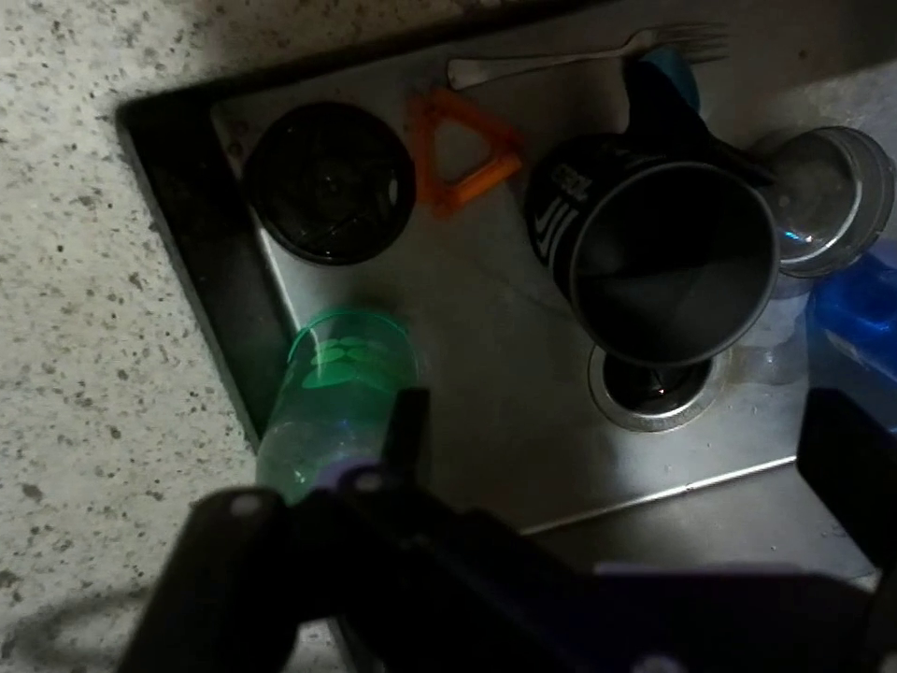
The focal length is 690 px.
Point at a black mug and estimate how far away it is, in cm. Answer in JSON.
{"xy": [647, 216], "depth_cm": 39.3}
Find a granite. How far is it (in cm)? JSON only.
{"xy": [62, 433], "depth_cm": 34.0}
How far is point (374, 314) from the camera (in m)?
0.485
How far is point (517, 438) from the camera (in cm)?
55.9
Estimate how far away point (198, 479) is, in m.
0.358
